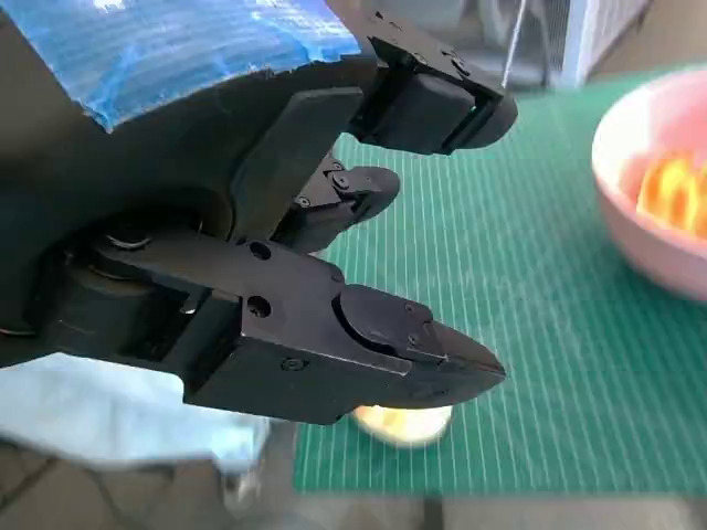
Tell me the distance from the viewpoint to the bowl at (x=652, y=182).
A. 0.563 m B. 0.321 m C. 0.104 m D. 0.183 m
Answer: B
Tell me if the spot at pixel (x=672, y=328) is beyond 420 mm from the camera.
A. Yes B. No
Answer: B
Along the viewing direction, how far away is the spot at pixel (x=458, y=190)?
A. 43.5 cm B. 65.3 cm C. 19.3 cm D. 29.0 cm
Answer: A
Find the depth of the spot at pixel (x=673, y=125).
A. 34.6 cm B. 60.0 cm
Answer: A
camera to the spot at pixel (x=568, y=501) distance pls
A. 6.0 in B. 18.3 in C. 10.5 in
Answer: C
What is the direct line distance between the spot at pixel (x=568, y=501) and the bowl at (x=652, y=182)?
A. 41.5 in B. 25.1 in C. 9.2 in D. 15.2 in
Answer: C
